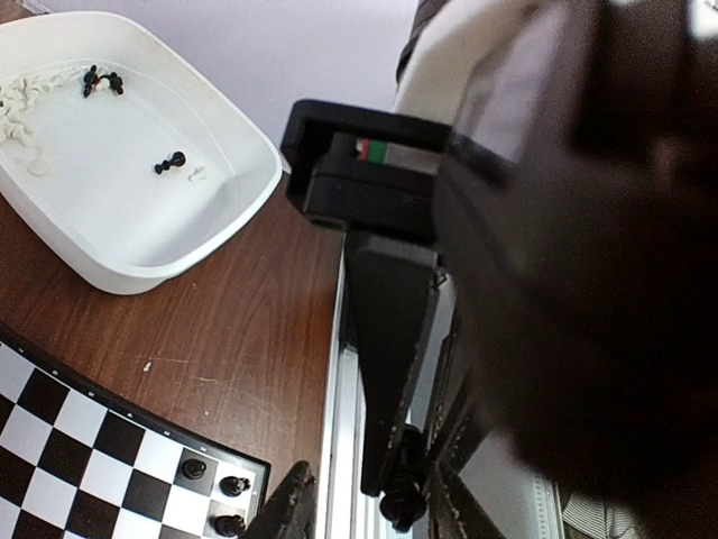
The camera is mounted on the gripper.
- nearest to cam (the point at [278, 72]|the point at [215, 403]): The point at [215, 403].
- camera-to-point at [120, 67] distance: 375 millimetres.
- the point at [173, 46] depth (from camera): 441 millimetres.
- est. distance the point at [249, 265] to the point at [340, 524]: 289 millimetres.
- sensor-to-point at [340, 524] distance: 310 millimetres.
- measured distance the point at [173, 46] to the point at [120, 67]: 102 millimetres.
